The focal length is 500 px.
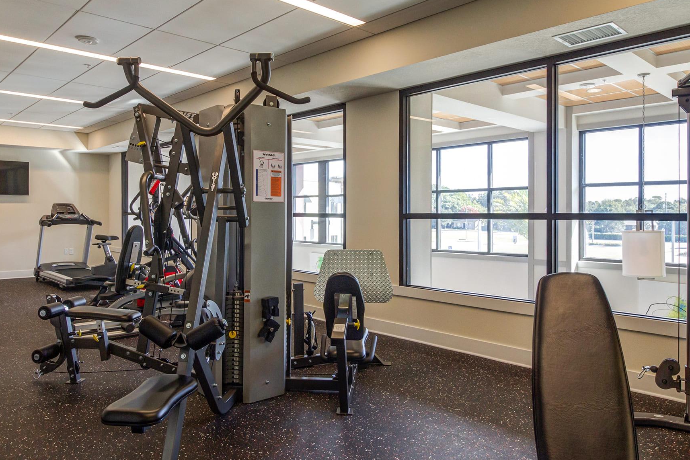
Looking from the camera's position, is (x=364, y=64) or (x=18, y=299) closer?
(x=364, y=64)

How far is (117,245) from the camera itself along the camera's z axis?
10217 mm

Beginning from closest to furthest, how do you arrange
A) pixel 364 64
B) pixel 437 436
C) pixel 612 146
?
pixel 437 436
pixel 364 64
pixel 612 146

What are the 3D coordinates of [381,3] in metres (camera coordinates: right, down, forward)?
(0.25, -1.61, 3.72)

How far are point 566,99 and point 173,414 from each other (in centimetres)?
600

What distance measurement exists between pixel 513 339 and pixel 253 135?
2556 millimetres

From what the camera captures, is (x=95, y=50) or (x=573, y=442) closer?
(x=573, y=442)

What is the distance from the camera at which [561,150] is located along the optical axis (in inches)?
239

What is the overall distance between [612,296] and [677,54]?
11.1 feet

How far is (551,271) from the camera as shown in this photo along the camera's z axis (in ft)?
12.5

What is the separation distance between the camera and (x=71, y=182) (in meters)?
9.69

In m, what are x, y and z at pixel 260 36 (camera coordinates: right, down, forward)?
(-0.72, -1.64, 4.39)

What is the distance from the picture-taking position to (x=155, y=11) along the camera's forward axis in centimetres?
382

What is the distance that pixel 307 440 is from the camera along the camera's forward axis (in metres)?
2.52

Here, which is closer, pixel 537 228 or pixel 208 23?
pixel 208 23

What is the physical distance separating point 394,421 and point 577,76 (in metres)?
4.20

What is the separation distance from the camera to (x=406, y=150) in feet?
15.9

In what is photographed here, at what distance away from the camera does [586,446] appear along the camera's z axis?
126 centimetres

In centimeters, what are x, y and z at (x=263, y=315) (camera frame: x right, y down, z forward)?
(-50, 53, 307)

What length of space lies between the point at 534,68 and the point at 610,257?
146 inches

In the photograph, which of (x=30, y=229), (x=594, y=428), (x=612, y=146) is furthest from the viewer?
(x=30, y=229)

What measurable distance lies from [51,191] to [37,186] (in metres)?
0.23

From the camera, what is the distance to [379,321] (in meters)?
5.00
